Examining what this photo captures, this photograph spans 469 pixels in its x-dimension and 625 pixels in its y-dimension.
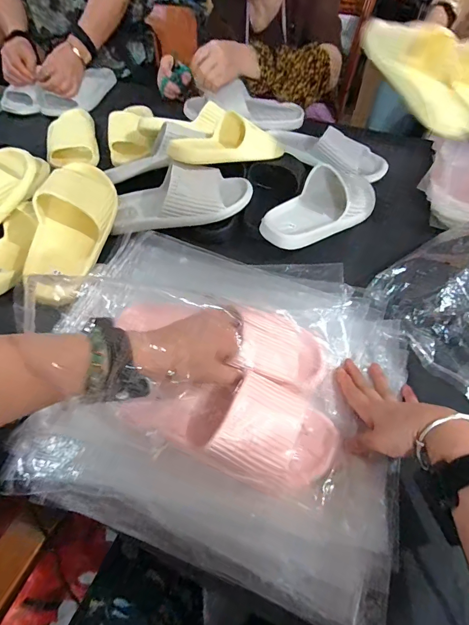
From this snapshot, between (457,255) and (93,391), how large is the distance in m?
0.49

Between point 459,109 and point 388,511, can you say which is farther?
point 459,109

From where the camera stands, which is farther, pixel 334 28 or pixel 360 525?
pixel 334 28

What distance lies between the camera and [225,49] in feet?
2.52

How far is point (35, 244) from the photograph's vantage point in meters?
0.57

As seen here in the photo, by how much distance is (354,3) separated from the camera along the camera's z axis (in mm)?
1195

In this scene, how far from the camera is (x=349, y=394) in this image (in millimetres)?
419

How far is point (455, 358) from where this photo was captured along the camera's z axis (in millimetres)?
414

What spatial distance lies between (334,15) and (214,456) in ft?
3.66

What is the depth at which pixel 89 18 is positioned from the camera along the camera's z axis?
3.133 ft

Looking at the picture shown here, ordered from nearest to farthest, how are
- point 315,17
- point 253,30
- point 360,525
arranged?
point 360,525 → point 315,17 → point 253,30

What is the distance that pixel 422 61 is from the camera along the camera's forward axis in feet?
1.80

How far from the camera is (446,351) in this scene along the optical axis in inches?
16.62

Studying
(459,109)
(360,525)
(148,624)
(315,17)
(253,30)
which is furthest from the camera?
(253,30)

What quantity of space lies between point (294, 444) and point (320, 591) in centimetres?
13.3

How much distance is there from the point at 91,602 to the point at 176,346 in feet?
1.28

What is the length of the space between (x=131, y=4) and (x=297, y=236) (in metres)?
0.88

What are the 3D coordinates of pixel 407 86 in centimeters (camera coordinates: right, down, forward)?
(25.9, -33.4, 53.1)

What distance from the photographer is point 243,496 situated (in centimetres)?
33.8

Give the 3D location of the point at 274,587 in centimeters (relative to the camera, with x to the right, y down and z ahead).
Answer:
(3.8, 26.4, 31.5)

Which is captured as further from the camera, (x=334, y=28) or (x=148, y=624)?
(x=334, y=28)

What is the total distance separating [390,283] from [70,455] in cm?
47.0

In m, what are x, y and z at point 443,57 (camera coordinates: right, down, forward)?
(0.318, -0.384, 0.541)
